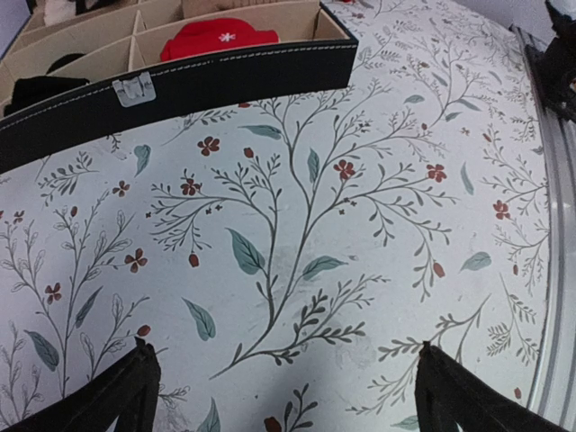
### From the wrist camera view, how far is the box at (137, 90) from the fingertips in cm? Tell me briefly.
The fingertips are 18.9 cm from the box.

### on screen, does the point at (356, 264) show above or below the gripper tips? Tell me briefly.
The point at (356, 264) appears above the gripper tips in the 2D image.

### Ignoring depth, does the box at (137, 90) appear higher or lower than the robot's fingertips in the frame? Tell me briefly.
In the frame, the box at (137, 90) appears higher than the robot's fingertips.

